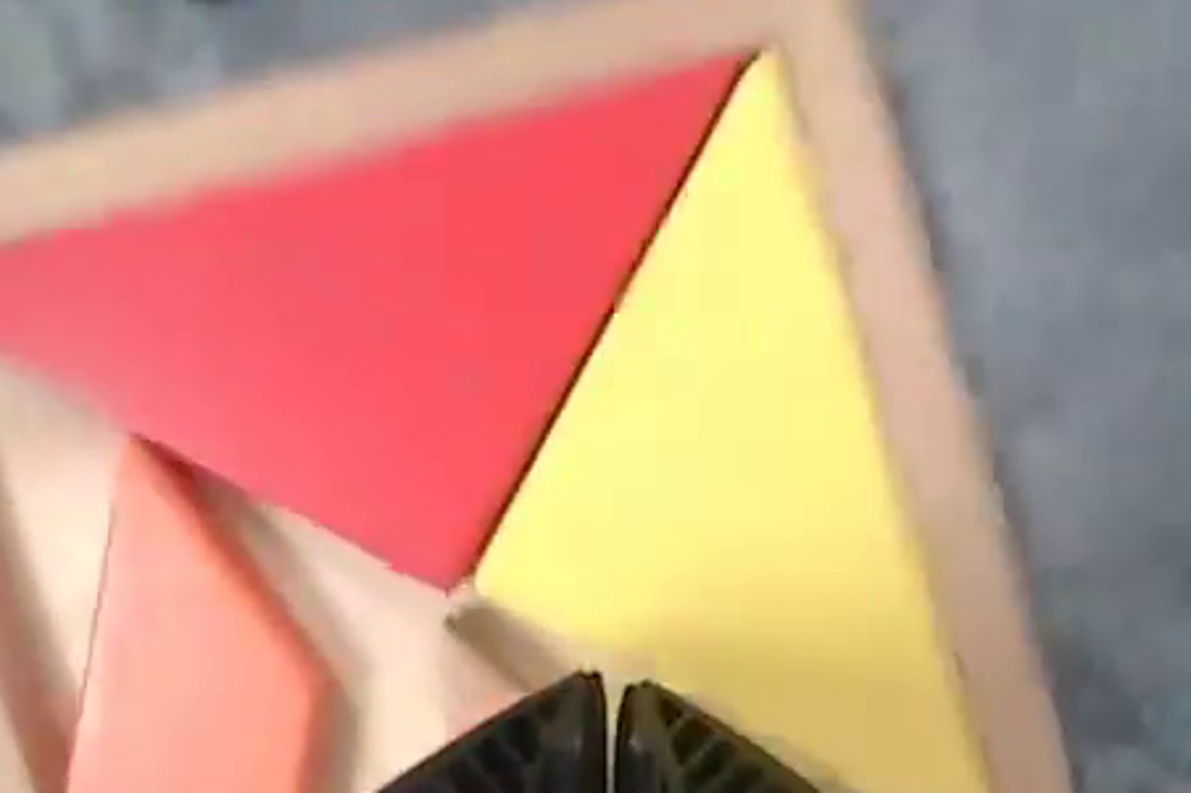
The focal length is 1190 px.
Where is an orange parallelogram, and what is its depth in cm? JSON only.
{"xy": [196, 723], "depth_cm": 13.2}
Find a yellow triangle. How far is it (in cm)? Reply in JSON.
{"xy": [736, 528], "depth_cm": 13.5}
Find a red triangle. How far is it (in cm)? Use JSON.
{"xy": [314, 325], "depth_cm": 12.9}
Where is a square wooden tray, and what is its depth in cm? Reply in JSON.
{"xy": [941, 420], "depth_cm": 13.7}
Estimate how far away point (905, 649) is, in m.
0.137
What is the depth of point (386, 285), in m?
0.130
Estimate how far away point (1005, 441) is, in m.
0.145
